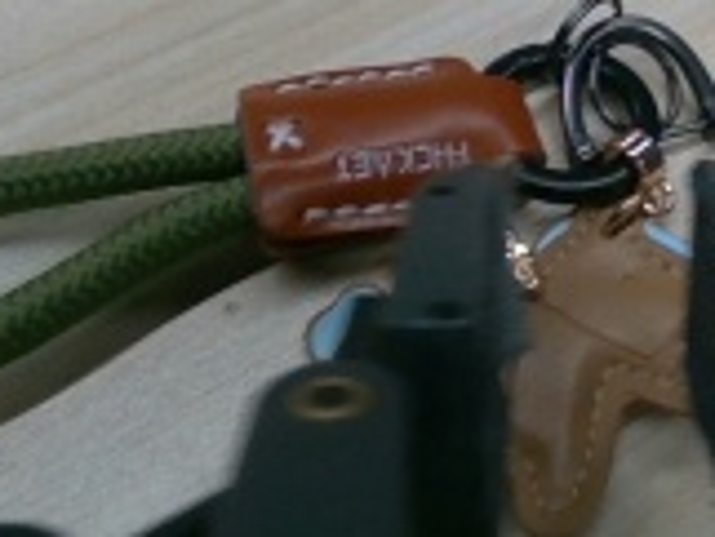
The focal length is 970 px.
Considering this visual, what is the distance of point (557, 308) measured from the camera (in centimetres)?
12.4

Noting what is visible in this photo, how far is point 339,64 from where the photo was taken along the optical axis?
144 mm

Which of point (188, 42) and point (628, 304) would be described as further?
point (188, 42)

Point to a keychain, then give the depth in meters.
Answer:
[379, 157], 0.124 meters

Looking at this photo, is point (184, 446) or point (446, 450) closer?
point (446, 450)

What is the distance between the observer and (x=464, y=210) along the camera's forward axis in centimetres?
8.9

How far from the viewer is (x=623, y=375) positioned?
0.119m

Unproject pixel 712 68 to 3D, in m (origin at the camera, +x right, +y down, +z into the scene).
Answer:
(0.056, -0.031, 0.143)

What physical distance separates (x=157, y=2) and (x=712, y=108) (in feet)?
0.278

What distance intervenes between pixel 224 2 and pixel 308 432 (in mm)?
94

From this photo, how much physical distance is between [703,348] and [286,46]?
8.3 cm

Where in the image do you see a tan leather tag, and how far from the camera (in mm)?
(588,375), 119 mm

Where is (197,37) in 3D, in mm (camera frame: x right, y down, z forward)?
(-23, -34, 146)

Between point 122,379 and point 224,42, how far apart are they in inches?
2.01

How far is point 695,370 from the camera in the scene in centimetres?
9.4

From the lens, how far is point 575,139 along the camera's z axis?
13.2cm

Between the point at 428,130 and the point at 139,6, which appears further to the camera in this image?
the point at 139,6

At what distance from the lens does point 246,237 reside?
0.136 metres

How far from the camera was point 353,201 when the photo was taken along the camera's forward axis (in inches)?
4.88
